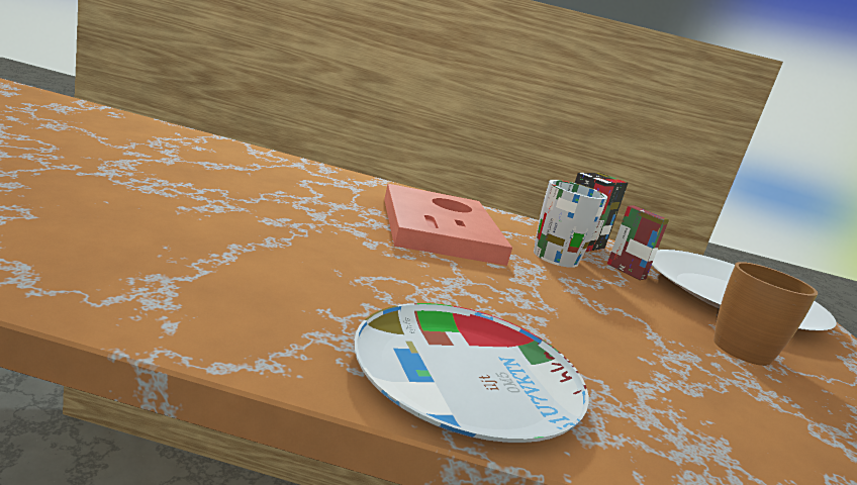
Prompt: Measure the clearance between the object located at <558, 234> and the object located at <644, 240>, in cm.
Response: 3.6

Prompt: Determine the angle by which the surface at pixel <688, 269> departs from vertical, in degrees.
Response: 73

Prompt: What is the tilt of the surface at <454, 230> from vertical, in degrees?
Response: 88

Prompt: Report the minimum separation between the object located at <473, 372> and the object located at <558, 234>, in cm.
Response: 21.0

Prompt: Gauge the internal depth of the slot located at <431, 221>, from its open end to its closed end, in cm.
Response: 0.4

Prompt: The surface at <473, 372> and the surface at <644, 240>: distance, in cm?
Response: 35.2

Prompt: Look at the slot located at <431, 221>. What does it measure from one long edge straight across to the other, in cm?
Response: 1.1

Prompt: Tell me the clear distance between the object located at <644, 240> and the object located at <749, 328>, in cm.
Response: 11.1

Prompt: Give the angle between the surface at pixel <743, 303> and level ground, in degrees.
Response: 86

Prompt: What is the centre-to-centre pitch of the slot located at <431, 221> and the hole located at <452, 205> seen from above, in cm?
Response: 8.8

